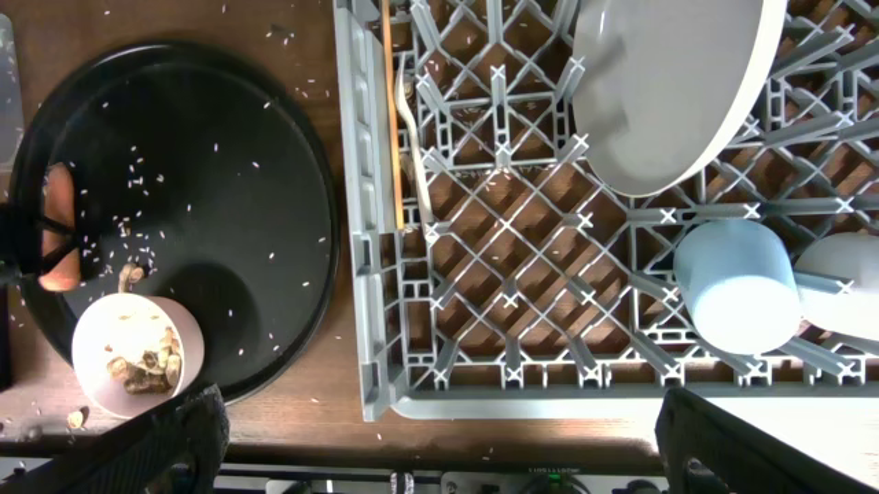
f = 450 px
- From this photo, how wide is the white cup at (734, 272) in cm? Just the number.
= 7.1
